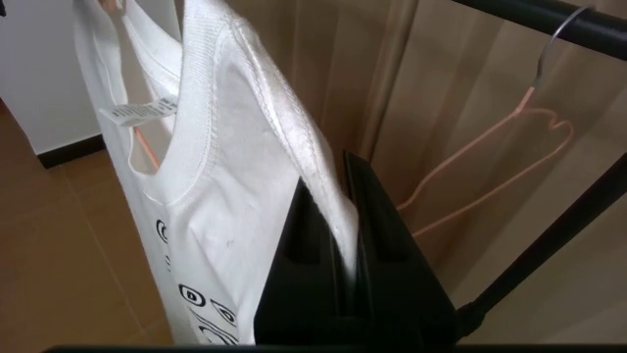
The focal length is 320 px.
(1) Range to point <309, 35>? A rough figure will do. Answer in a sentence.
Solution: Point <309, 35> lies at roughly 0.84m from the camera.
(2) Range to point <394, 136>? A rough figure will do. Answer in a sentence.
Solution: Point <394, 136> lies at roughly 0.83m from the camera.
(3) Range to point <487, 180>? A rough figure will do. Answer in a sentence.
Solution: Point <487, 180> lies at roughly 0.70m from the camera.
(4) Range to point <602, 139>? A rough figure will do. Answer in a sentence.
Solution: Point <602, 139> lies at roughly 0.51m from the camera.
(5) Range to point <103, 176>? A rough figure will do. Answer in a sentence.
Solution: Point <103, 176> lies at roughly 1.56m from the camera.
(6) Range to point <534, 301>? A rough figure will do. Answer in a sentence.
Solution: Point <534, 301> lies at roughly 0.78m from the camera.
